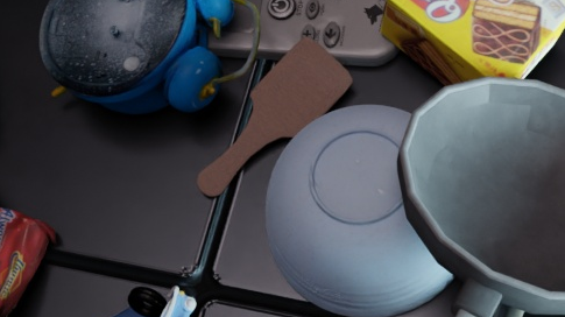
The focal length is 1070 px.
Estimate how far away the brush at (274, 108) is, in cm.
77.2
